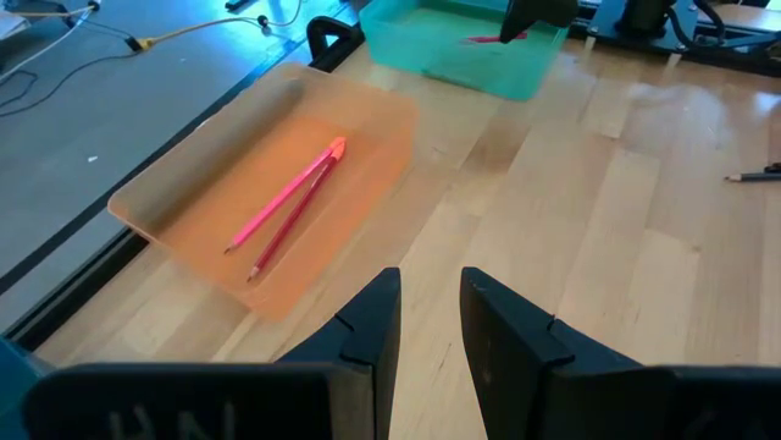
Query: Could you tell me how far to the left or right the red pencil located at x=330, y=164 is from the fingers in centimeters?
Result: 8.4 centimeters left or so.
Query: How far am I from the orange bin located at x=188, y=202, measured at the fingertips in centimeters?
Result: 39.4 centimeters, roughly.
Query: What is the projected distance from the fingertips to the red pencil located at x=330, y=164 along the approach direction in centimeters?
Result: About 34.6 centimeters, forward only.
